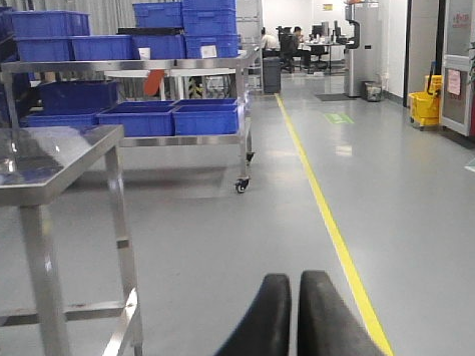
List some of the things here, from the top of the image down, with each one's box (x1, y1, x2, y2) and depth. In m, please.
- blue plastic crate: [133, 2, 182, 28]; 3.191 m
- blue plastic crate: [12, 10, 90, 38]; 3.095 m
- blue plastic crate: [182, 10, 238, 36]; 3.148 m
- blue plastic crate: [132, 35, 185, 59]; 3.162 m
- blue plastic crate: [72, 35, 137, 61]; 3.093 m
- blue plastic crate: [185, 35, 240, 59]; 3.203 m
- blue plastic crate: [16, 37, 74, 62]; 3.119 m
- blue plastic crate: [39, 81, 118, 110]; 3.423 m
- blue plastic crate: [98, 102, 173, 137]; 3.184 m
- blue plastic crate: [172, 104, 239, 135]; 3.201 m
- blue plastic crate: [22, 108, 101, 127]; 3.182 m

